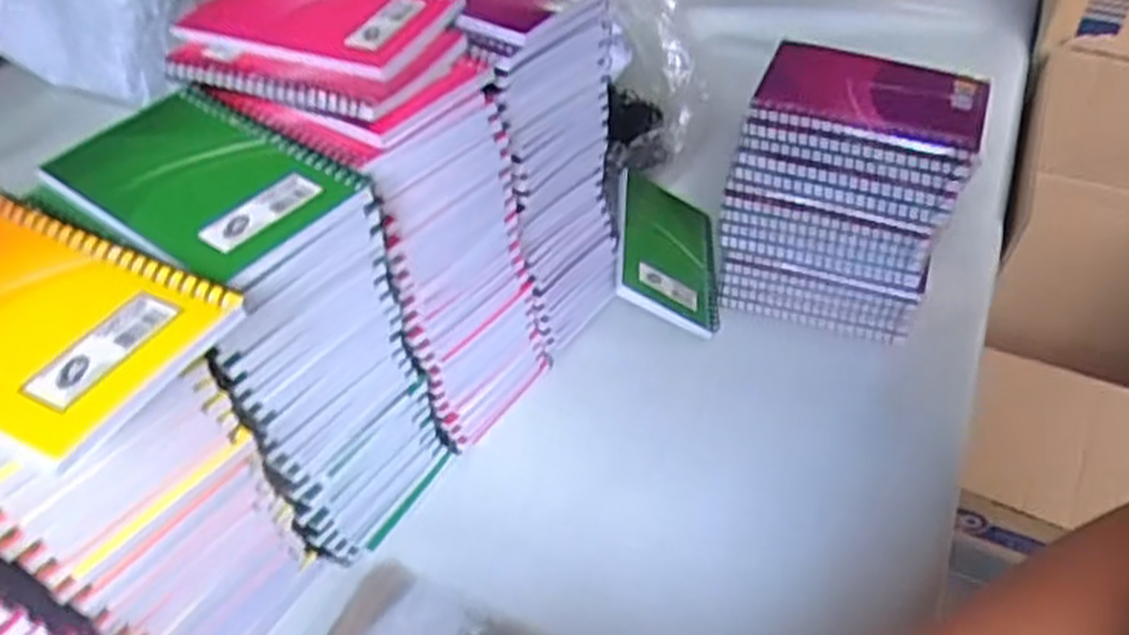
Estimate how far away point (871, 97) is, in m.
0.526
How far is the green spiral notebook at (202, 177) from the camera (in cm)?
38.5
